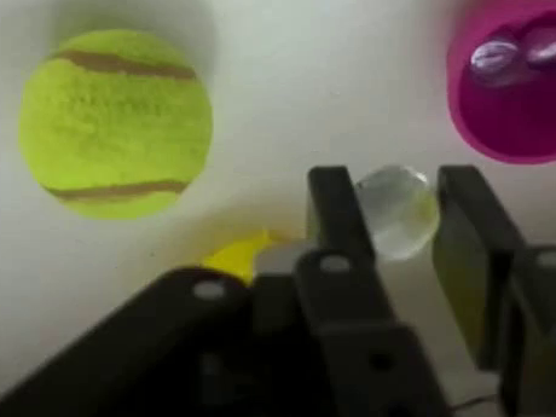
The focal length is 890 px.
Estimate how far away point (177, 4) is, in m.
0.305
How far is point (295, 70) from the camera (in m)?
0.318
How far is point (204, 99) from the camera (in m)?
0.287
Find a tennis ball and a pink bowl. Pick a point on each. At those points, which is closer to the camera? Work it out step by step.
Tennis ball: at (117, 105), depth ≈ 26.2 cm
Pink bowl: at (531, 123), depth ≈ 30.3 cm
Compare the depths: 26.2 < 30.3
Answer: tennis ball
